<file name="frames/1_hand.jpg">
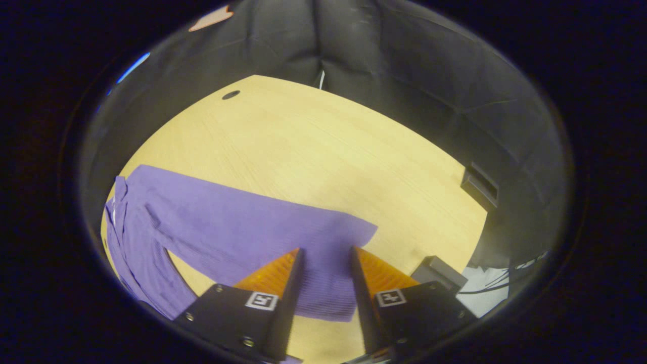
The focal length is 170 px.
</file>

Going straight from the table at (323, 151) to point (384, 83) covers 407 mm.
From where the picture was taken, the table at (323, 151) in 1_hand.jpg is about 207 mm away.
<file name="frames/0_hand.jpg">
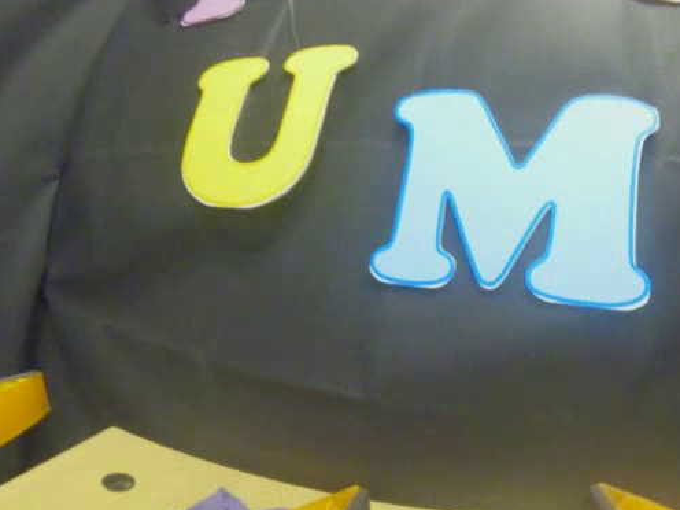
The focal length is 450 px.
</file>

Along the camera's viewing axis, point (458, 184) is 511 mm out.
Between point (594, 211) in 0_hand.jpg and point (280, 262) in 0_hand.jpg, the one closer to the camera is point (594, 211) in 0_hand.jpg.
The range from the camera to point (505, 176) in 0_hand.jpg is 485 mm.
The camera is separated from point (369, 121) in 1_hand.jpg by 240 mm.
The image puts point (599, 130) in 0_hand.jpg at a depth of 440 mm.
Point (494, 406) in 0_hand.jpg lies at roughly 472 mm from the camera.
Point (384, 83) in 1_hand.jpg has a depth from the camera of 385 mm.
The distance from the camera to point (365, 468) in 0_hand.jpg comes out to 533 mm.
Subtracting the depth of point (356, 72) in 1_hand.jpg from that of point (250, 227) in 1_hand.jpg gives -262 mm.
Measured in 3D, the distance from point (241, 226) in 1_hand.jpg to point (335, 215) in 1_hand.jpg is 101 mm.
